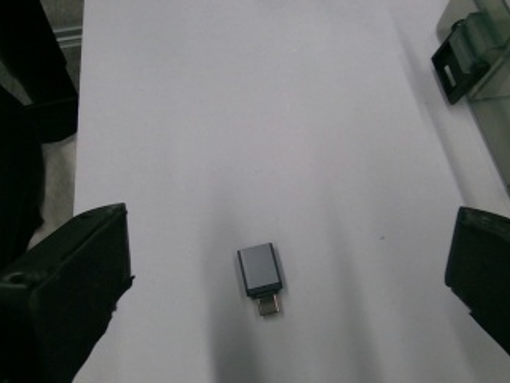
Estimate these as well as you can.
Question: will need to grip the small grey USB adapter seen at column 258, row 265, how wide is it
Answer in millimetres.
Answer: 14 millimetres

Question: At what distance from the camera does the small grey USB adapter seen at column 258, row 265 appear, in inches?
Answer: 5.3 inches

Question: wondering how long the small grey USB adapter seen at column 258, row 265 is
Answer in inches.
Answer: 1.0 inches

